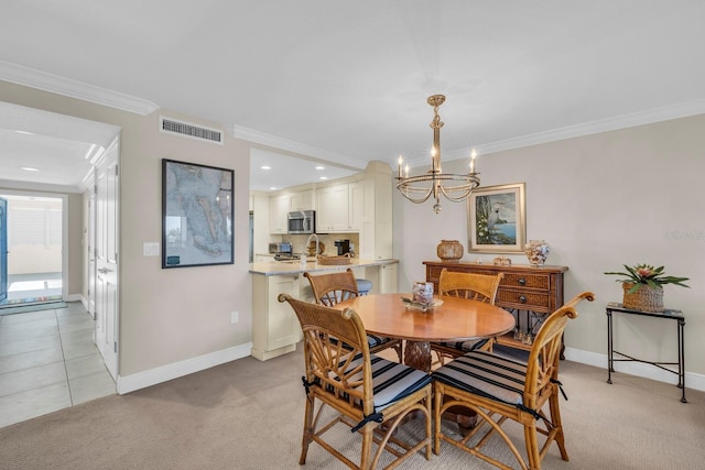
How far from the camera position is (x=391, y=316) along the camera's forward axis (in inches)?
77.6

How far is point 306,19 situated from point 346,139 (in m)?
2.02

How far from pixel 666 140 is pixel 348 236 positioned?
429 centimetres

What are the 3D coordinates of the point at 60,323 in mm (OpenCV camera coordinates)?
(-4280, 1290, 4609)

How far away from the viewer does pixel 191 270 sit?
2961 millimetres

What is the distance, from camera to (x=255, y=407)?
2.34 m

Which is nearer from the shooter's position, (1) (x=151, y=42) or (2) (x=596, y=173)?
(1) (x=151, y=42)

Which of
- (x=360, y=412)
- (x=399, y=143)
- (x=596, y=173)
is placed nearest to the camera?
(x=360, y=412)

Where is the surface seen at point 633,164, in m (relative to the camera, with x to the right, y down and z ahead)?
(2.63, -0.66, 2.94)

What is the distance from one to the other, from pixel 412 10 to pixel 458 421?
7.78 feet

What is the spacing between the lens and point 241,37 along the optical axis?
1.79m

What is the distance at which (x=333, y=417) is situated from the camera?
219 centimetres

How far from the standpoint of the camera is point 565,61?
201 centimetres

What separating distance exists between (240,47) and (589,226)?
3.47m

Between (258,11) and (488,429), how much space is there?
9.22 feet

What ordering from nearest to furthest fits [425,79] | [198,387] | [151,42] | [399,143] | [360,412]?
[360,412]
[151,42]
[425,79]
[198,387]
[399,143]

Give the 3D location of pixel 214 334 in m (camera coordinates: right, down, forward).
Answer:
(-1.37, 0.98, 3.11)

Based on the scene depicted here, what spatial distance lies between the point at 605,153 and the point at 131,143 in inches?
171

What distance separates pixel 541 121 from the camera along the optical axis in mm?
3053

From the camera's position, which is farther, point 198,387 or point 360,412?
point 198,387

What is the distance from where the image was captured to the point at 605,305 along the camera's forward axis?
3.09 meters

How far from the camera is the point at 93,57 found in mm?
1989
